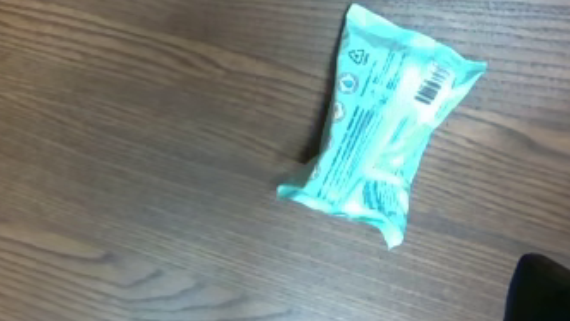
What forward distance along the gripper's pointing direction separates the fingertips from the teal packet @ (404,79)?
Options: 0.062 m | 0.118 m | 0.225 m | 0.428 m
0.225 m

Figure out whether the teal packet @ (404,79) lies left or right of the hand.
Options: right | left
right

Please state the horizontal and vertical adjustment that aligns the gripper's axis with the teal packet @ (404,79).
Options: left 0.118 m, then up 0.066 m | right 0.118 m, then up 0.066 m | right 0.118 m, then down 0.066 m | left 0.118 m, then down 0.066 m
right 0.118 m, then down 0.066 m

